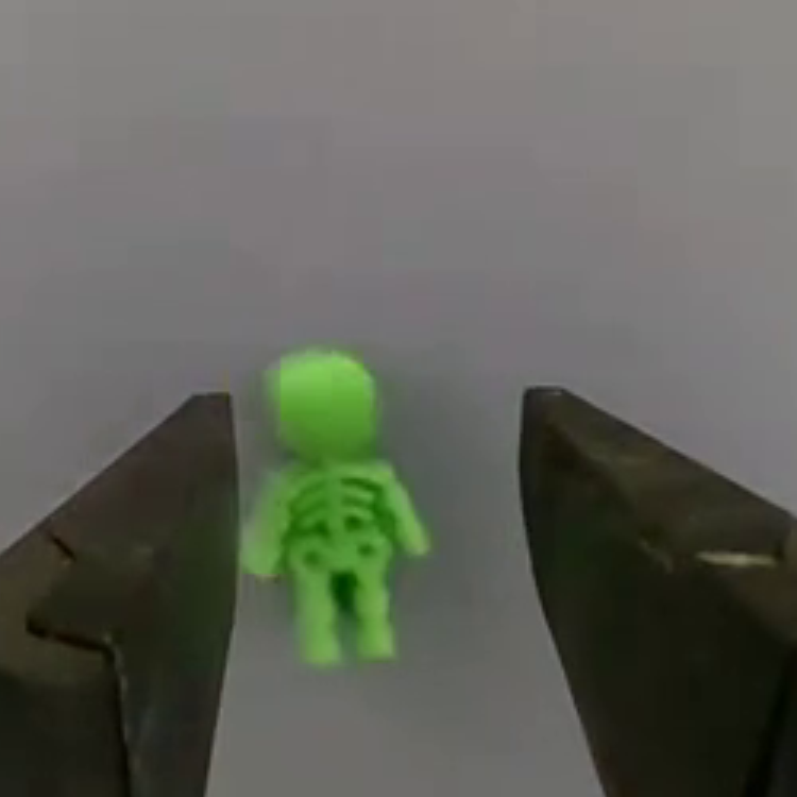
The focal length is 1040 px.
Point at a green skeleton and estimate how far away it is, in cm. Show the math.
Location: (329, 518)
Edge pixels: (319, 664), (361, 361)
Size in pixels = √((361 - 319)² + (664 - 361)²) = 306 px
True size ≈ 3.5 cm
Depth = focal length × true size / size in pixels = 1040 × 3.5 / 306 = 11.9 cm
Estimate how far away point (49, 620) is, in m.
0.061
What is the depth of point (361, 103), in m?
0.126
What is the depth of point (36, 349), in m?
0.126
